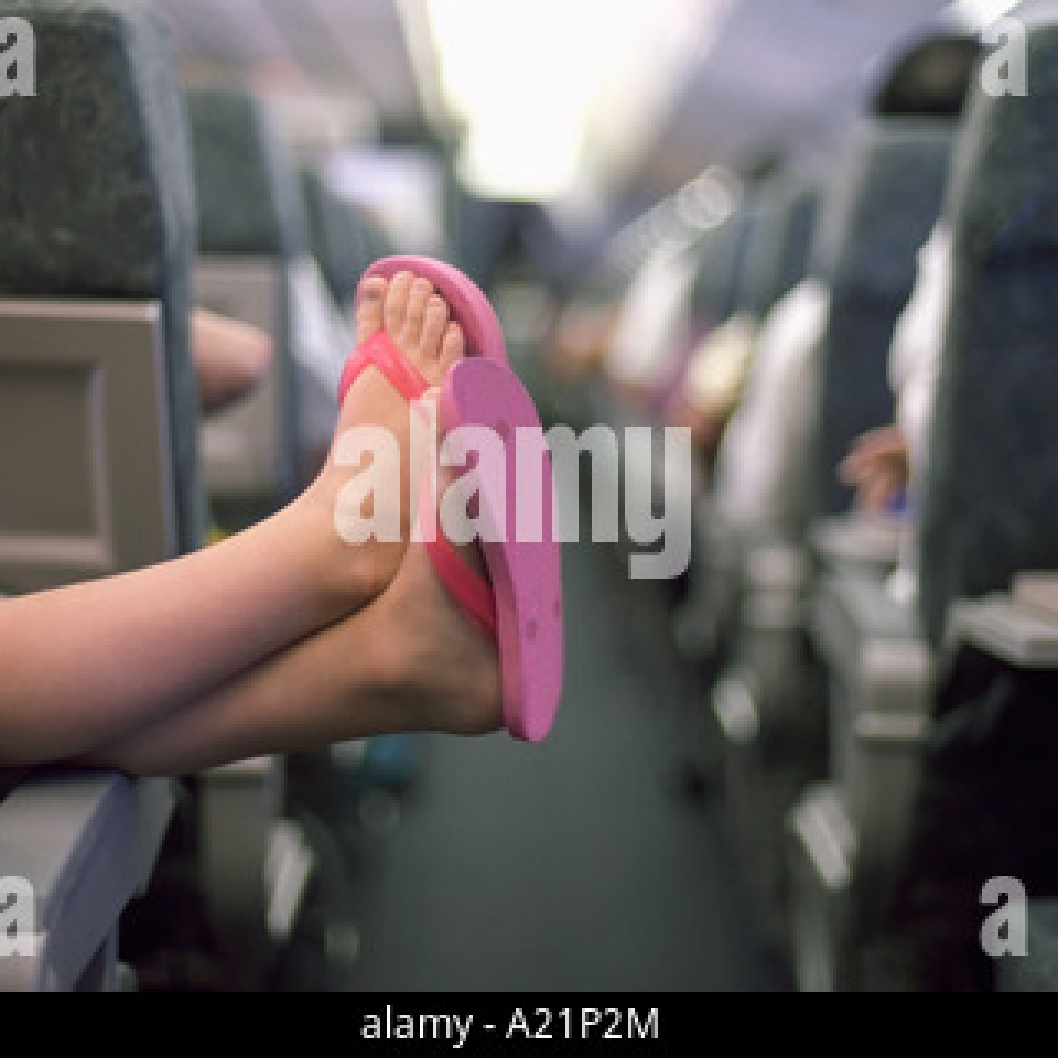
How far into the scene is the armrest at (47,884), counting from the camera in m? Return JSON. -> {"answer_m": 1.06}
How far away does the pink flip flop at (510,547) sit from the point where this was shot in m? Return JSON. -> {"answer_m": 1.16}
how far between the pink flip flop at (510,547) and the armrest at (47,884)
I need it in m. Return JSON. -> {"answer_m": 0.31}
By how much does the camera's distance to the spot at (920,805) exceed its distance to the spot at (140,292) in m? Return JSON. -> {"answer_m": 0.26}
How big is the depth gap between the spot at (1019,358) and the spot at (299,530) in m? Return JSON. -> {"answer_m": 0.26}
